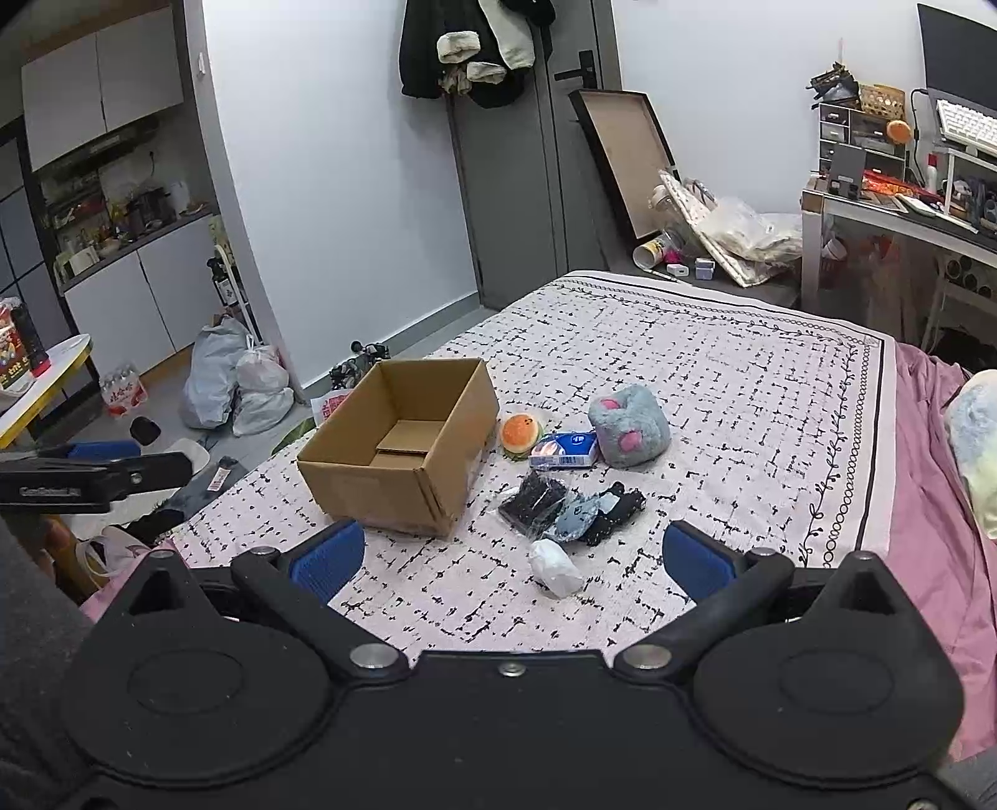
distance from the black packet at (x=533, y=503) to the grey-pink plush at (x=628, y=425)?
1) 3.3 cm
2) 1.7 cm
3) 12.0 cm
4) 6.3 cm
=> 3)
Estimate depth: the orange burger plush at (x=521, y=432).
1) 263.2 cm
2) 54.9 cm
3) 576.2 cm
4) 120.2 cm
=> 2)
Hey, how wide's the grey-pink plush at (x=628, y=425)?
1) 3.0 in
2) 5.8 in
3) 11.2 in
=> 1)
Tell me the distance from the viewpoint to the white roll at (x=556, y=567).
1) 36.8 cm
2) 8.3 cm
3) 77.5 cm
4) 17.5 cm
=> 1)
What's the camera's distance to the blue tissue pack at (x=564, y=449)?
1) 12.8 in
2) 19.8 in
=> 2)
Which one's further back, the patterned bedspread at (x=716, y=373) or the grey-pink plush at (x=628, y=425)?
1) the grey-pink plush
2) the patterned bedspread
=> 2)
